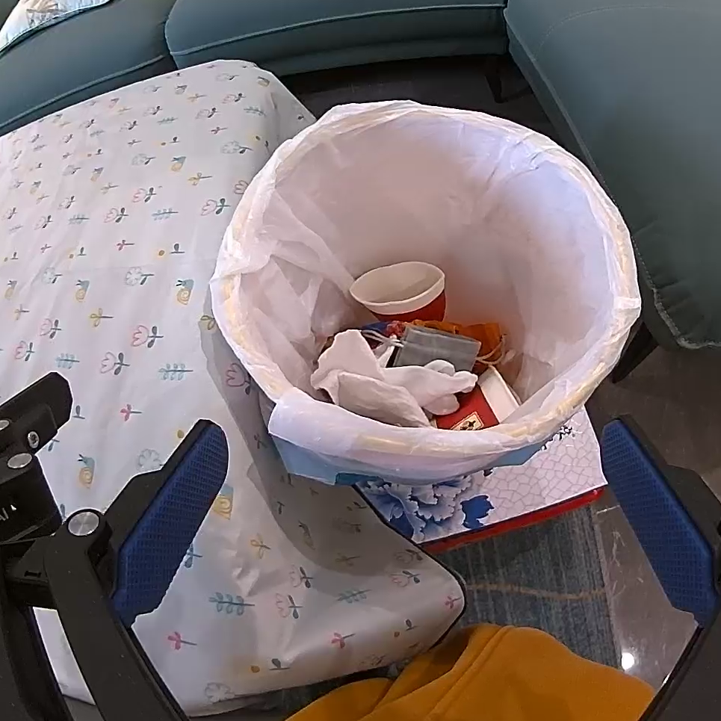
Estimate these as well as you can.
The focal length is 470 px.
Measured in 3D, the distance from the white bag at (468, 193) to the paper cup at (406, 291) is 11 cm.
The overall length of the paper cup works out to 9 cm.
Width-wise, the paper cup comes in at 5 cm.
